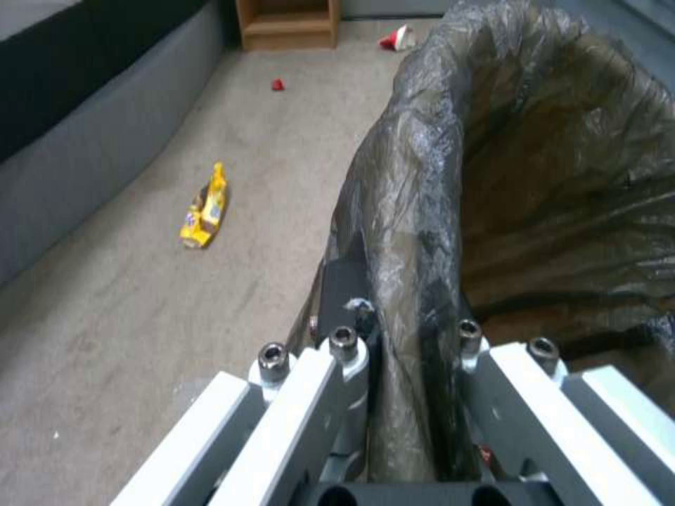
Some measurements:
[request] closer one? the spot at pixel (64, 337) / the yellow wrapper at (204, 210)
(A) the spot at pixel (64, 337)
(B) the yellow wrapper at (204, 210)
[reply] A
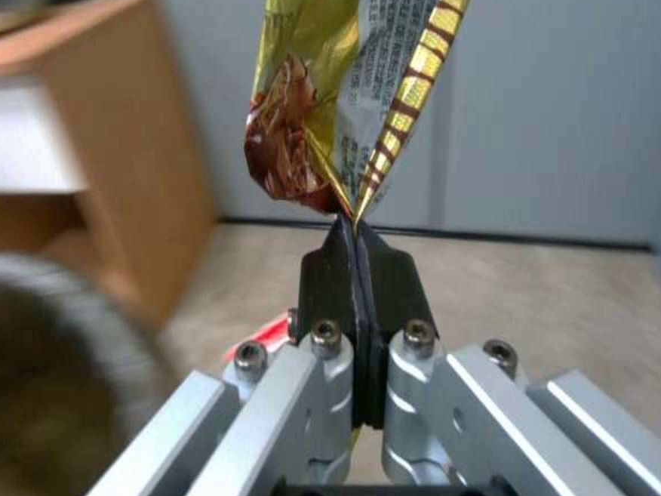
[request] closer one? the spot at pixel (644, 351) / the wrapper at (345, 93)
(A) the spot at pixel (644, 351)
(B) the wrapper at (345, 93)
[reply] B
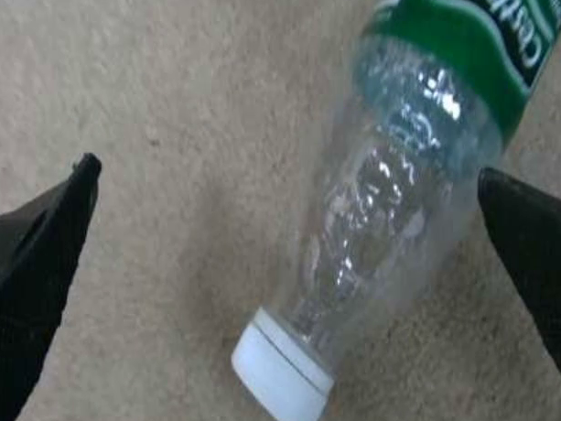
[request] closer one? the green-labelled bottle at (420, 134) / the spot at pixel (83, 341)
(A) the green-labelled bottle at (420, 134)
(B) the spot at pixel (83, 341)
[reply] A
